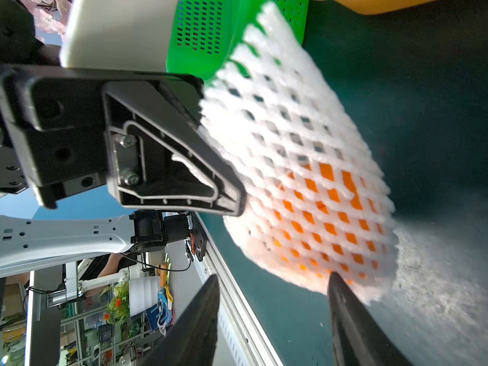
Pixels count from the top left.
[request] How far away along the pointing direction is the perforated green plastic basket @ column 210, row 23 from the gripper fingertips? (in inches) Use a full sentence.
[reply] Along the tool axis, the perforated green plastic basket @ column 210, row 23 sits beyond the tool tip by 14.6 in.
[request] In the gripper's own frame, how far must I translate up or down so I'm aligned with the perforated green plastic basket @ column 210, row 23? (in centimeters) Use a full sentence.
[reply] The up/down move of the end effector in its own frame that lines it up with the perforated green plastic basket @ column 210, row 23 is 14.5 cm up.
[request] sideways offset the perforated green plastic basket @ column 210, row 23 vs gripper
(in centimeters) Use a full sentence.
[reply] Relative to the jaws, the side-to-side position of the perforated green plastic basket @ column 210, row 23 is 10.7 cm left.
